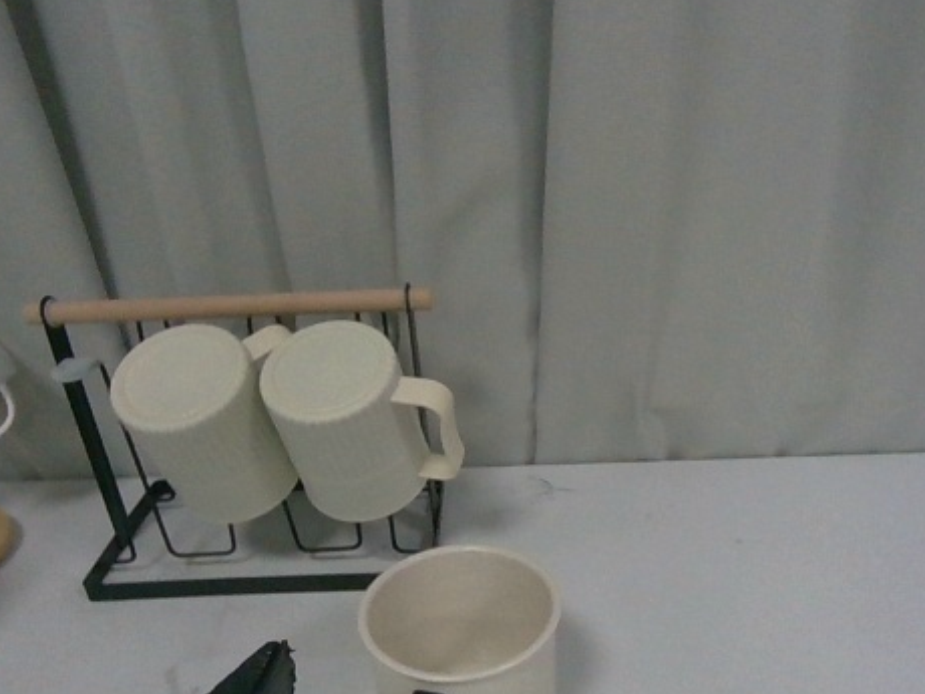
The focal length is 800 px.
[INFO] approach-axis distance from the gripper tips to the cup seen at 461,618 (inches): 10
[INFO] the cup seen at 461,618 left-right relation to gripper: left
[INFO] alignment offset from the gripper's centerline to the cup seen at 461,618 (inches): left by 2 and down by 9
